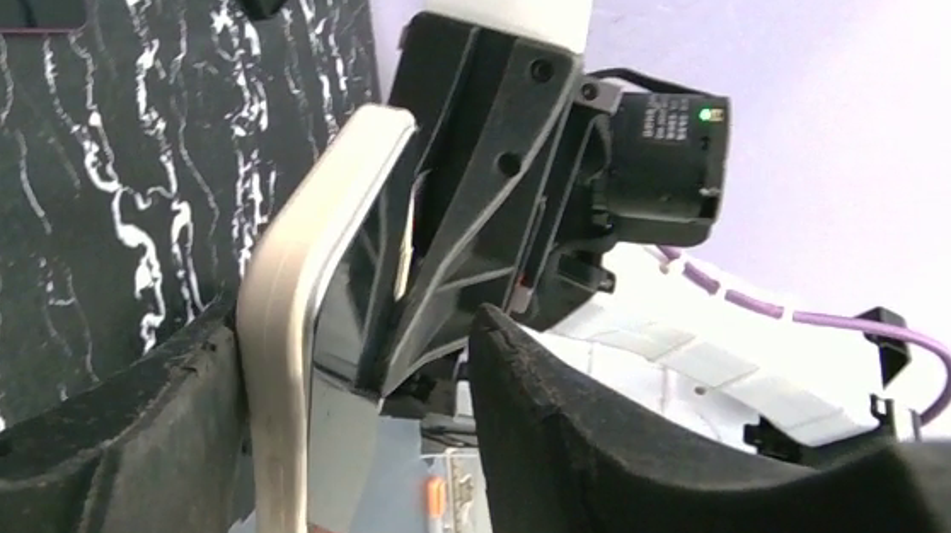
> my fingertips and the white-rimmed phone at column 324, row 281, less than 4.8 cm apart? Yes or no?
yes
